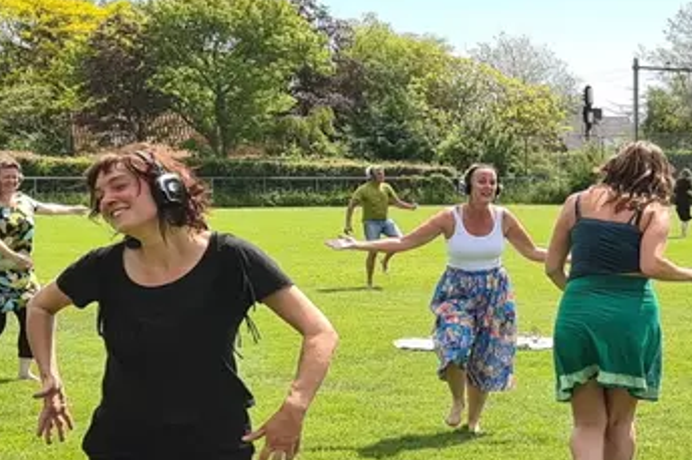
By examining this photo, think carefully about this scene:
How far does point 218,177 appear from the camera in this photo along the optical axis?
60.2 metres

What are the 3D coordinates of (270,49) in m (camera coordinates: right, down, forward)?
(-3.98, -9.71, 72.02)

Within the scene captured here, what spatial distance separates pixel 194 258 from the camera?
4.06 metres

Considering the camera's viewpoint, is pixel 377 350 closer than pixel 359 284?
Yes

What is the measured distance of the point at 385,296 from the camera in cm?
1841

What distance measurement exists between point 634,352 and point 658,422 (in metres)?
3.13

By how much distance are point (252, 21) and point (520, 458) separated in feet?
214

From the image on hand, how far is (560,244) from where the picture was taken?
6400 mm

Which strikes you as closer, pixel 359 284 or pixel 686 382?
pixel 686 382

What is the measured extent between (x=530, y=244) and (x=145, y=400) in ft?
16.8

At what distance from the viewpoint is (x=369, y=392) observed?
10.6m

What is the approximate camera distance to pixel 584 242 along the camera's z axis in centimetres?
620

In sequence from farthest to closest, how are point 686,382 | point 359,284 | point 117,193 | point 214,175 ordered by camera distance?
point 214,175, point 359,284, point 686,382, point 117,193

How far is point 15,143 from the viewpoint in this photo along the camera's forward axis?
78.2 meters

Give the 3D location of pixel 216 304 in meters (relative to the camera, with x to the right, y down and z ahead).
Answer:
(-0.39, 0.23, 4.01)

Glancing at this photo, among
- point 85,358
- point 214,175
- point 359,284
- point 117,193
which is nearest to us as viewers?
point 117,193

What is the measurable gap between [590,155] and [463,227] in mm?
54101

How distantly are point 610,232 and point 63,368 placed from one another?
711cm

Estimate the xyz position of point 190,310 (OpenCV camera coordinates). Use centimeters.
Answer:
(-46, 24, 399)

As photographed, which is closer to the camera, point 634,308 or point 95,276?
point 95,276

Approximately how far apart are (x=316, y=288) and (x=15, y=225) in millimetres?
8974

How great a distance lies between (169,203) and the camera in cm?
399

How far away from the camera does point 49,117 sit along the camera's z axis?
80.8 metres
